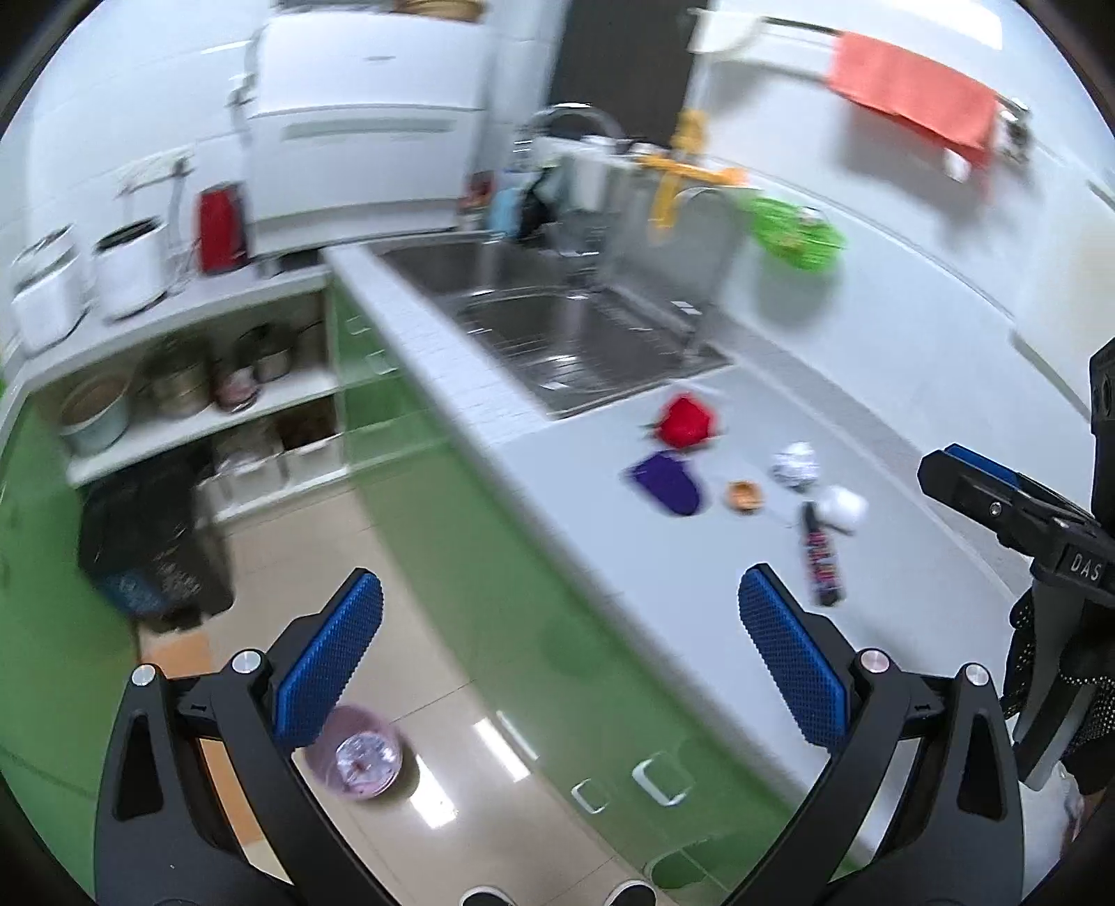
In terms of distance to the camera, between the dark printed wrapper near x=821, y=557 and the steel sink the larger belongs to the steel sink.
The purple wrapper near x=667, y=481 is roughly 77 mm across.
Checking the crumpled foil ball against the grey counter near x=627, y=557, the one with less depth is the grey counter.
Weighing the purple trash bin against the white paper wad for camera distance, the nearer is the white paper wad.
